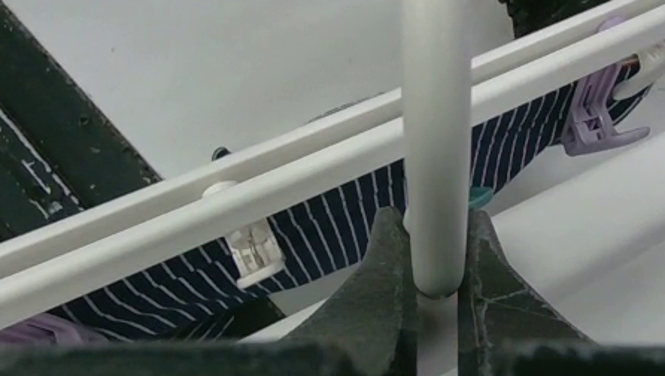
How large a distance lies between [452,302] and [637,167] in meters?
0.094

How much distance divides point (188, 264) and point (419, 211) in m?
0.122

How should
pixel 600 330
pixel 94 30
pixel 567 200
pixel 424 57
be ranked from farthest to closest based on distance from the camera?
pixel 94 30 → pixel 600 330 → pixel 567 200 → pixel 424 57

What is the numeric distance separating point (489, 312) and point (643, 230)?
9.0 centimetres

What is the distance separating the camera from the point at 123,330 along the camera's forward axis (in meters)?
0.223

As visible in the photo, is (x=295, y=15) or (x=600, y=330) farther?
(x=295, y=15)

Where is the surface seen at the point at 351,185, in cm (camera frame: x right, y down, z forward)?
(0.6, -0.1, 19.8)

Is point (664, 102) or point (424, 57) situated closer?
point (424, 57)

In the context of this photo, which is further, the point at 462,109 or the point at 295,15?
the point at 295,15

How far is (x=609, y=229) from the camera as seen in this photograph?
0.154 m

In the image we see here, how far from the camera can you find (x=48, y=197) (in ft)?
1.454

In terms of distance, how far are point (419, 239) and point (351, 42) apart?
1.301 ft

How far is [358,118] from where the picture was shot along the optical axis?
0.189m

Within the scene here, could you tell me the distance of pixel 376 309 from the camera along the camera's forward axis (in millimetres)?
89

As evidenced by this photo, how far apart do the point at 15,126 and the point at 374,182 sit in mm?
343

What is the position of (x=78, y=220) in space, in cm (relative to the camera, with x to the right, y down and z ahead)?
(-6.4, 0.8, 18.0)

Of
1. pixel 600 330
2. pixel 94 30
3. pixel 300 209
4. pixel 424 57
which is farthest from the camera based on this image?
pixel 94 30

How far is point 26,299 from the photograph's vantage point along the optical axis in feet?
0.558

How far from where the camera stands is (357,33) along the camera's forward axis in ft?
1.565

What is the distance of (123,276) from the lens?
0.579 feet

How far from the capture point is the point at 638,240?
155 mm

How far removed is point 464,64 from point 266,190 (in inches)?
4.20

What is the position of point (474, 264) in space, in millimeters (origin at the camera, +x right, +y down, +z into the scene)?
(24, 13, 104)
